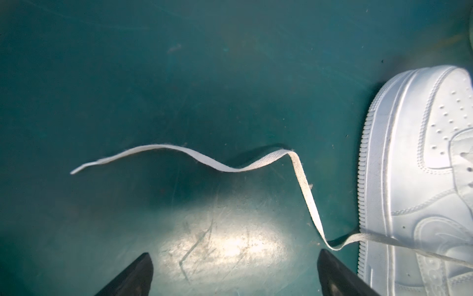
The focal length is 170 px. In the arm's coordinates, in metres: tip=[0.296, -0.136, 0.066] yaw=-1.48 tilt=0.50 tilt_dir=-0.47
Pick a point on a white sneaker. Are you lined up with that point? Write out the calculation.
White sneaker: at (416, 168)
Going straight down, the gripper lands at: (213, 221)
Gap right in the picture: about 0.184 m
Gap up in the picture: about 0.044 m
Picture right, in the arm's axes = (cos(yaw), sin(yaw)) = (cos(-1.48), sin(-1.48)) = (0.091, -0.996)
Picture up, in the arm's axes = (-sin(yaw), cos(yaw)) = (0.996, 0.091)
Move = gap right * picture right + gap up * picture up = 0.184 * (0.091, -0.996) + 0.044 * (0.996, 0.091) = (0.061, -0.179) m
New position = tip + move = (0.296, -0.136) + (0.061, -0.179) = (0.357, -0.315) m
Distance to move = sqrt(0.061^2 + (-0.179)^2) = 0.189 m
Lined up (within 0.02 m)? 0.189 >= 0.02, so no
